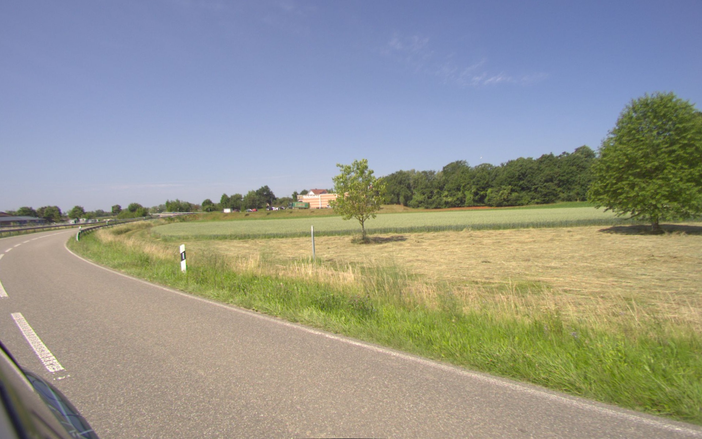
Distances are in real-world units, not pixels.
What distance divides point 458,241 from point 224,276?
21010 millimetres

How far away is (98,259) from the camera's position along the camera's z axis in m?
15.8

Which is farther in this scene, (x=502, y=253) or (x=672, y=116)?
(x=672, y=116)

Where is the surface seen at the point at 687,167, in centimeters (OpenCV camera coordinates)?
(2281, -333, 2436)

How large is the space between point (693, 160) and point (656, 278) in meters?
20.3

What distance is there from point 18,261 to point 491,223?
35938 mm

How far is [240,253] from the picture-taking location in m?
25.0

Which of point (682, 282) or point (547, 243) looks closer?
point (682, 282)

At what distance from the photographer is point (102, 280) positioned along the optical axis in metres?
10.3

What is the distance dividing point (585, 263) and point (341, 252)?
537 inches

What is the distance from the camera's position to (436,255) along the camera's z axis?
21.7 meters

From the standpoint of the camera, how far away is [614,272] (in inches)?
516

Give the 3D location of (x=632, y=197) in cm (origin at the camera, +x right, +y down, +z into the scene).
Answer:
(2078, -147, 2639)

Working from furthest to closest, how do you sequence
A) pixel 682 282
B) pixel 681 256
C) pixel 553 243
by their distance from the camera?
pixel 553 243
pixel 681 256
pixel 682 282

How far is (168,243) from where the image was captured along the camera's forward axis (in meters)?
37.4

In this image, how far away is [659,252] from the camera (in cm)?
1795

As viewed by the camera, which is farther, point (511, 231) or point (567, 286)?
point (511, 231)

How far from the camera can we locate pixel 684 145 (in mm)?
25034

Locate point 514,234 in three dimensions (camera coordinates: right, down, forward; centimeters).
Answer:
(1447, 136, 3122)

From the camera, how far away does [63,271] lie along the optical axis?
1252cm

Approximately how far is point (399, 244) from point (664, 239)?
670 inches

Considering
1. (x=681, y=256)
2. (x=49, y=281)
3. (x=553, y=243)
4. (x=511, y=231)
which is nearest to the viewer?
(x=49, y=281)

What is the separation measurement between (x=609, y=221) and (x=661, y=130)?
1351 cm
